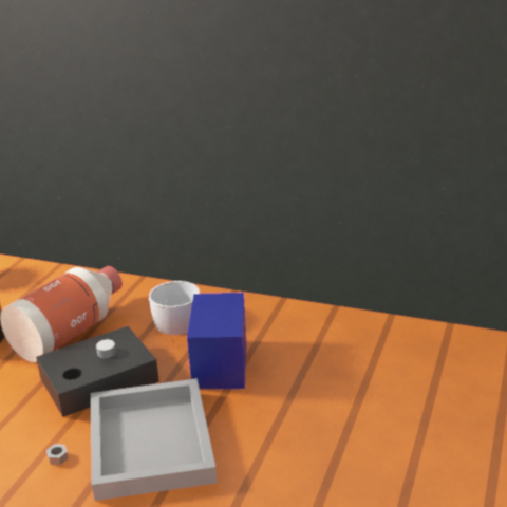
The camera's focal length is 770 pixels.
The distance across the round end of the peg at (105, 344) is 1.7 centimetres.
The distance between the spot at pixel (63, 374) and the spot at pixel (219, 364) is 14.6 centimetres.
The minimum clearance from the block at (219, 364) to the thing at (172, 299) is 1.9 centimetres.
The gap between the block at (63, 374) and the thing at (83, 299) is 0.9 centimetres.
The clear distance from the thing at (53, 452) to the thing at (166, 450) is 2.1 centimetres.
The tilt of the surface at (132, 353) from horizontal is 0°.
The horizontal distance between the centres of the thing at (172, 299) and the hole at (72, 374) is 15.1 centimetres.
